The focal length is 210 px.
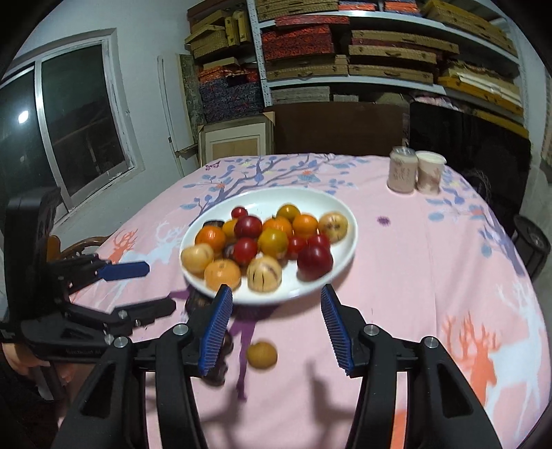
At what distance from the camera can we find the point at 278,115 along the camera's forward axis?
1245 millimetres

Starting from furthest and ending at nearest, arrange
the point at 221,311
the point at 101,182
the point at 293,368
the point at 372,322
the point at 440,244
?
the point at 101,182
the point at 440,244
the point at 372,322
the point at 293,368
the point at 221,311

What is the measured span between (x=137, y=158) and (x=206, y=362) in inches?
60.95

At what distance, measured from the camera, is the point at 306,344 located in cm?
19.1

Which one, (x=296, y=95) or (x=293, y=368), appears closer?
(x=293, y=368)

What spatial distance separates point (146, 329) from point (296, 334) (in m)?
0.191

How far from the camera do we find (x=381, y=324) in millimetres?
189

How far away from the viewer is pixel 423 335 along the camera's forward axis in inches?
6.31

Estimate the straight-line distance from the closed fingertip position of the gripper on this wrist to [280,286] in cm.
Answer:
11.8

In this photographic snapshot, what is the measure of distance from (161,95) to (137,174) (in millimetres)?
612

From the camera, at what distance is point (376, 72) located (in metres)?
0.864

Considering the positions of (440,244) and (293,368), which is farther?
(440,244)

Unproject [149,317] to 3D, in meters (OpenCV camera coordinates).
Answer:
(-0.095, 0.061, 0.129)

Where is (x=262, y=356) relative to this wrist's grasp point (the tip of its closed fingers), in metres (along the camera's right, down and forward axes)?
(-0.015, 0.072, 0.038)

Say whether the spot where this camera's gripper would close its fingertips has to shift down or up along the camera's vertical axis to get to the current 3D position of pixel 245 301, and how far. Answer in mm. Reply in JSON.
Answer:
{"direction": "down", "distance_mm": 28}

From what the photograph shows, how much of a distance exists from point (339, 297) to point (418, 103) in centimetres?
119.7

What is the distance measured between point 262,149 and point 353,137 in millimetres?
597

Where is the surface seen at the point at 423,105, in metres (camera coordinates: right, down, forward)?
(0.793, -0.710, 0.789)

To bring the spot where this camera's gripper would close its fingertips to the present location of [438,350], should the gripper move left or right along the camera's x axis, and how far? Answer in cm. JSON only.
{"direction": "right", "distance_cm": 6.2}

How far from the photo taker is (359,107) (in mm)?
1036

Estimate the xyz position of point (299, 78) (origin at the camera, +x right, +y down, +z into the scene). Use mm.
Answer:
(139, -986, 1067)

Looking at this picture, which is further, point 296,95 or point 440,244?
point 296,95

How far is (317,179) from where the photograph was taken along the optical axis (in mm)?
481

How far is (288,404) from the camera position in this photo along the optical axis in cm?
14.2

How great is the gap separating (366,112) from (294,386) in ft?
4.392

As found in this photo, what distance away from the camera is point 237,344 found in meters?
0.200

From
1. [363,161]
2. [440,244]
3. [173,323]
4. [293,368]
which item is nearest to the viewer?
[293,368]
